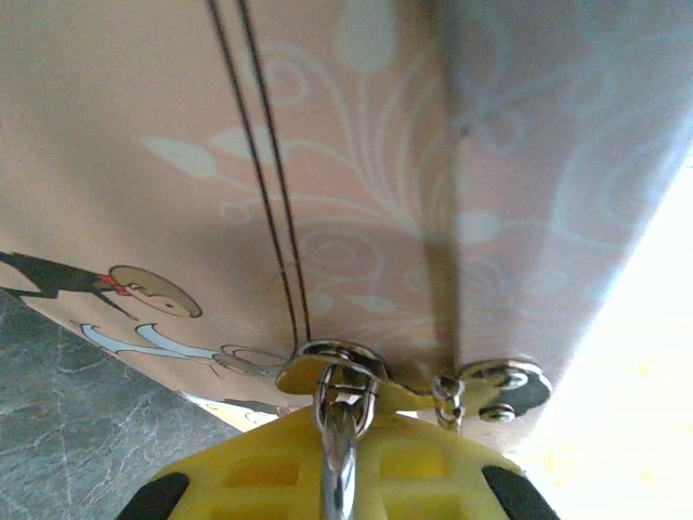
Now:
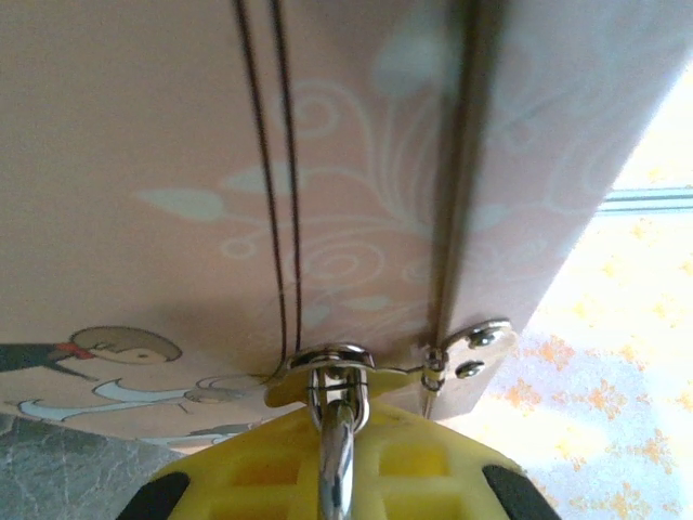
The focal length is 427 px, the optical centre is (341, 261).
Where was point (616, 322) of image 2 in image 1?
[675, 291]
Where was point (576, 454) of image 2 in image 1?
[606, 421]
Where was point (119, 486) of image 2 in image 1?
[135, 473]
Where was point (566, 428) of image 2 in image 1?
[600, 395]
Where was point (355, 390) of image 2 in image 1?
moved
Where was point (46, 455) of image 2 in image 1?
[40, 458]
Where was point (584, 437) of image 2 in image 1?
[617, 405]
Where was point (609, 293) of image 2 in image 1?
[672, 259]
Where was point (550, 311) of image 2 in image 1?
hidden
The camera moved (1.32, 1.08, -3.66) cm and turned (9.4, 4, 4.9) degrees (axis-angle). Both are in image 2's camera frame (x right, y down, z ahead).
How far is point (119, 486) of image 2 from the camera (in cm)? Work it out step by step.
Same point in image 1: (135, 473)
Lens distortion: small
Without the rotation = (135, 473) rotated by (-9.4, -4, -4.9) degrees = (97, 602)
Shift in y = 602 - 486 = 116 px
Pixels from centre = 602 - 261 = 341 px
Depth = (focal length × move down - pixels from centre × move ahead) / shift = (427 × 1.08 - 341 × (-3.66)) / 116 = (461.16 - (-1248.06)) / 116 = 1709.22 / 116 = 14.7 cm
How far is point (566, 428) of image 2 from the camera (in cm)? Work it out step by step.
Same point in image 1: (600, 395)
Lens distortion: small
Without the rotation = (600, 395) rotated by (-9.4, -4, -4.9) degrees = (589, 447)
Shift in x = 589 - 566 = 23 px
Pixels from centre = 589 - 341 = 248 px
Depth = (focal length × move right - pixels from centre × move ahead) / shift = (427 × 1.32 - 248 × (-3.66)) / 23 = (563.64 - (-907.68)) / 23 = 1471.32 / 23 = 64.0 cm
